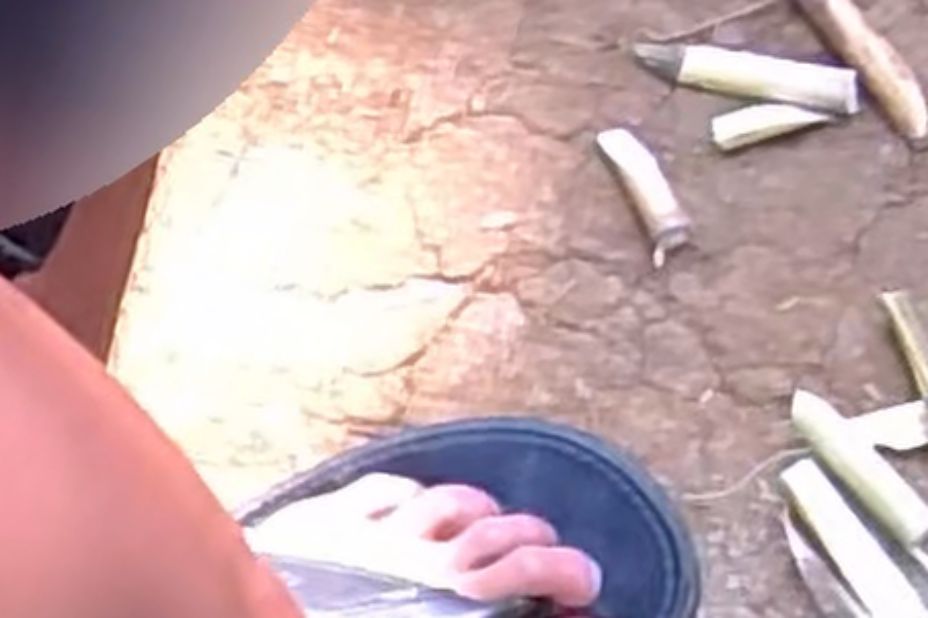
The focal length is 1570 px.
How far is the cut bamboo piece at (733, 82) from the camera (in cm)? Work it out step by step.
Edges: (633, 56), (860, 95)
Real size ≈ 8.6 cm
Size in pixels = √((860 − 633)² + (95 − 56)²) = 230 px
Distance from the camera = focal length × real size / size in pixels = 1570 × 8.6 / 230 = 58.7 cm
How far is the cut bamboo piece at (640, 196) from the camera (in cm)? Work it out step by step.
Edges: (601, 130), (666, 263)
Real size ≈ 5.4 cm
Size in pixels = √((666 − 601)² + (263 − 130)²) = 148 px
Distance from the camera = focal length × real size / size in pixels = 1570 × 5.4 / 148 = 57.3 cm
